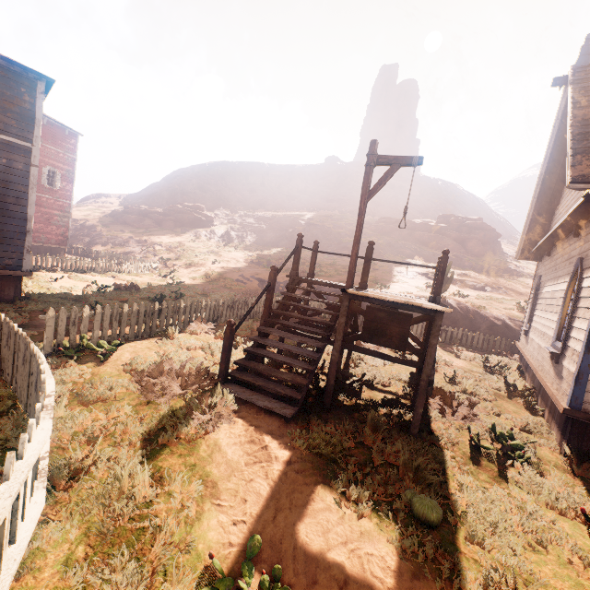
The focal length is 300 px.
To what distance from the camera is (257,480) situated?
12.0 feet

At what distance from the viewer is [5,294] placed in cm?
958

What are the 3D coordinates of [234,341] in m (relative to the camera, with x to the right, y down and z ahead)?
(-1.96, 1.51, 9.57)

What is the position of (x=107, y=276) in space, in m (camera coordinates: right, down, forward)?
(-12.70, -1.28, 19.97)

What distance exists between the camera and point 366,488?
3.71m

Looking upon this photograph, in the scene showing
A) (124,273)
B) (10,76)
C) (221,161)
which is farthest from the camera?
(221,161)

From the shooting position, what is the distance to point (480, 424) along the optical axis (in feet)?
20.9

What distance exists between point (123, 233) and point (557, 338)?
4603 centimetres

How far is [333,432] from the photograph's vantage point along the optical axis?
5.01 meters

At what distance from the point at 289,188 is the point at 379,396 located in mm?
65507

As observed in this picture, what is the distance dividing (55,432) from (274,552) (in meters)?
3.21

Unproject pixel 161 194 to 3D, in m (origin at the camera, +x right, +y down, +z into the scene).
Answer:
(-27.08, -20.52, 59.97)

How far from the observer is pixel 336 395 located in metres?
6.52

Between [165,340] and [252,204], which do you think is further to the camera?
[252,204]

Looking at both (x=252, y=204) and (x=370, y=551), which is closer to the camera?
(x=370, y=551)

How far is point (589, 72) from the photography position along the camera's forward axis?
846 cm

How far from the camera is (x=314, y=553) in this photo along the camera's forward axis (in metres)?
2.88

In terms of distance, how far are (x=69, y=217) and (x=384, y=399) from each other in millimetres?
31753

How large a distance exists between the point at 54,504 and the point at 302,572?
8.31 feet

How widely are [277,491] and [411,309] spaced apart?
3.56m

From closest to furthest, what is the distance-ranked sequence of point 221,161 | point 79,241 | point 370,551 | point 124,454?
point 370,551 < point 124,454 < point 79,241 < point 221,161

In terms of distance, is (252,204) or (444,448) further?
(252,204)

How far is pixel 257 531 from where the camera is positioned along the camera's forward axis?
298 cm
